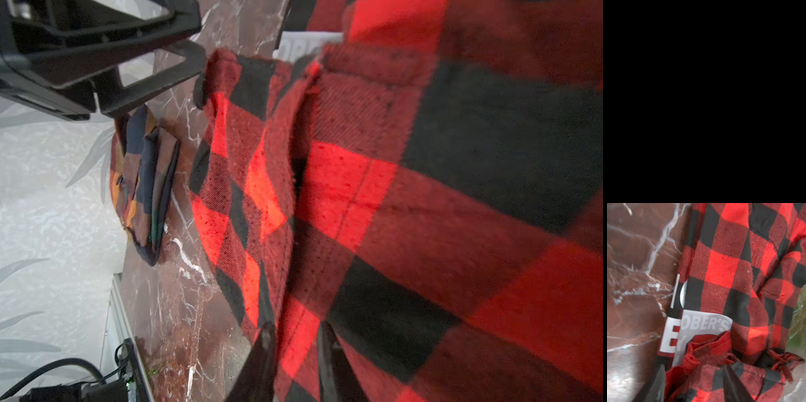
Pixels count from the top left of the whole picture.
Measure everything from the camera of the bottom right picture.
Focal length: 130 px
1. Need depth of the printed card located at (702, 326) from the camera. Report lengths in centimeters.
~15.7 centimeters
2. In image terms, is the printed card located at (702, 326) left of the end effector? Yes or no?
No
